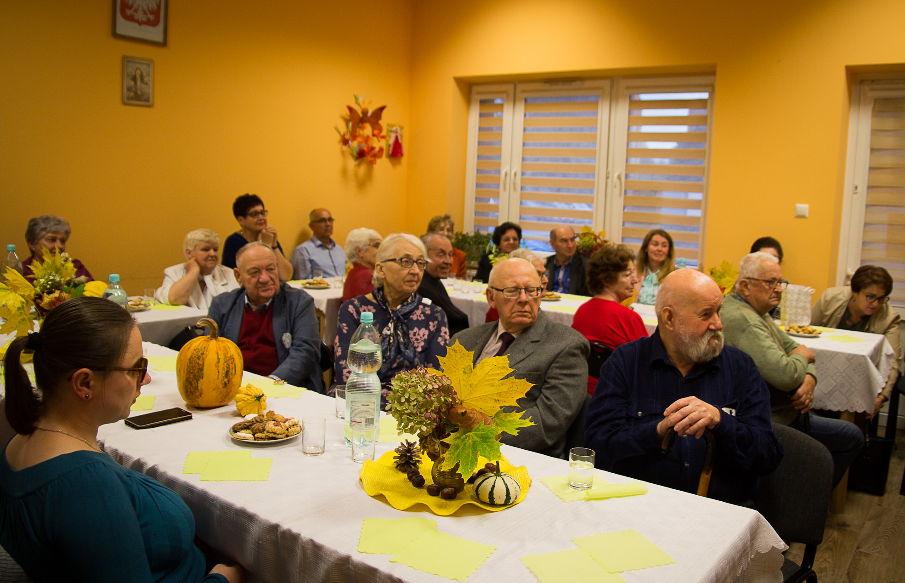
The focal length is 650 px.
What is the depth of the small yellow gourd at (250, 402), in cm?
213.3
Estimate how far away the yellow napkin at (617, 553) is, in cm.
136.0
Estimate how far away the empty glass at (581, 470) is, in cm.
163.7
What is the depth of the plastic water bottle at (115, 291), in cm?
311.1
